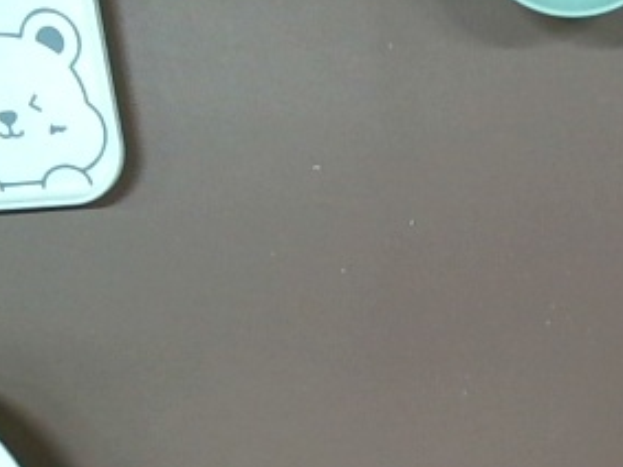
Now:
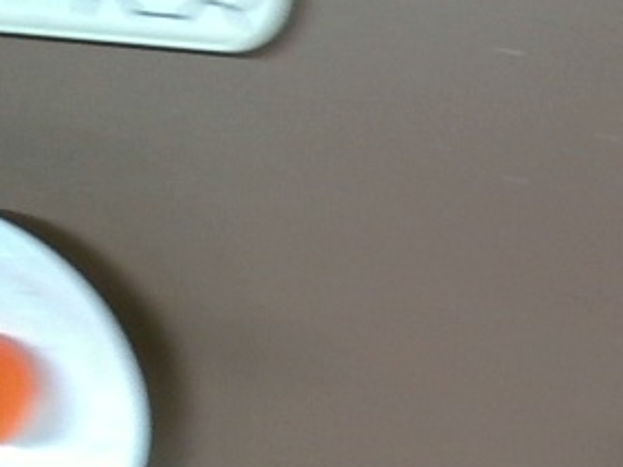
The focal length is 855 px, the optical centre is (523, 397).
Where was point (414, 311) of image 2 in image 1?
[276, 398]
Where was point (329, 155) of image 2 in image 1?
[180, 277]
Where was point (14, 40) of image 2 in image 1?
out of view
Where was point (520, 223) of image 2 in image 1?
[352, 307]
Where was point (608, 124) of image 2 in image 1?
[408, 213]
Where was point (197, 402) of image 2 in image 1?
out of view
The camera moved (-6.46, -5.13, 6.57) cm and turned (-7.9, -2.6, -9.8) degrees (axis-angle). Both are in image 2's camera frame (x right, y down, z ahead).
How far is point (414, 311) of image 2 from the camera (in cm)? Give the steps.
In image 1: (276, 398)
Lens distortion: small
With the camera's turn undone = (276, 398) rotated by (7.9, 2.6, 9.8) degrees = (328, 242)
Disparity in x = 328 − 414 = -86 px
Pixels from centre = 328 − 523 = -195 px
Depth = (focal length × move right − pixels from centre × move ahead) / disparity = (855 × (-6.46) − (-195) × 6.57) / (-86) = (-5523.3 − (-1281.15)) / (-86) = -4242.15 / (-86) = 49.3 cm
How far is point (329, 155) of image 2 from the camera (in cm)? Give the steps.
In image 1: (180, 277)
Lens distortion: small
With the camera's turn undone = (180, 277) rotated by (7.9, 2.6, 9.8) degrees = (249, 102)
Disparity in x = 249 − 329 = -80 px
Pixels from centre = 249 − 523 = -274 px
Depth = (focal length × move right − pixels from centre × move ahead) / disparity = (855 × (-6.46) − (-274) × 6.57) / (-80) = (-5523.3 − (-1800.18)) / (-80) = -3723.12 / (-80) = 46.5 cm
